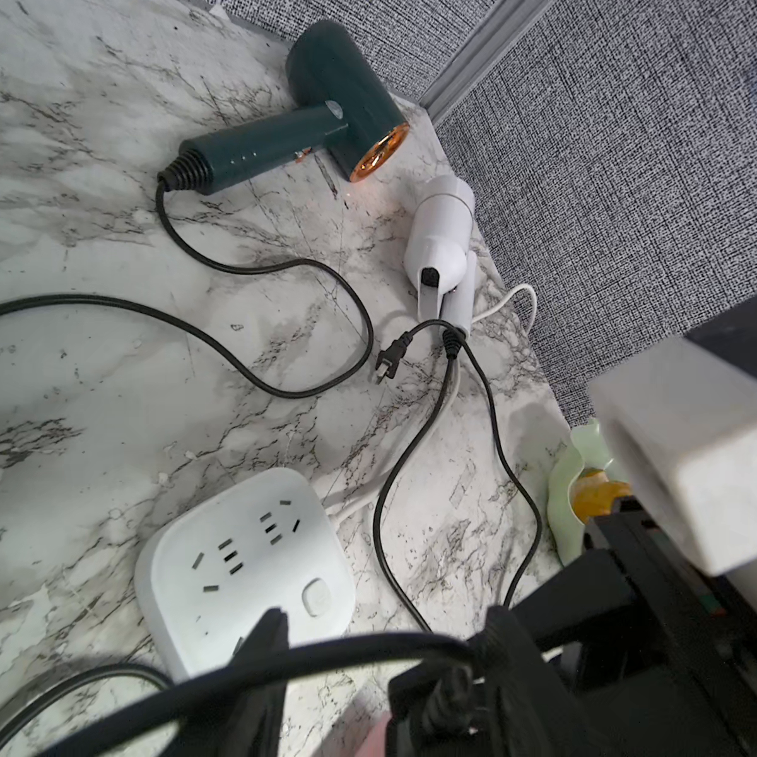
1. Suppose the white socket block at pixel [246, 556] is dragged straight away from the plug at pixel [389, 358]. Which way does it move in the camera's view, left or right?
left
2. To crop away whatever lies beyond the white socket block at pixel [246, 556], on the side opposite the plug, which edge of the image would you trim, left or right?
left
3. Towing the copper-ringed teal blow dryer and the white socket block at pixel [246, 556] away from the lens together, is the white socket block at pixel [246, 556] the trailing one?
yes
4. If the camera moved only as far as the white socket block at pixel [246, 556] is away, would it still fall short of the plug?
yes
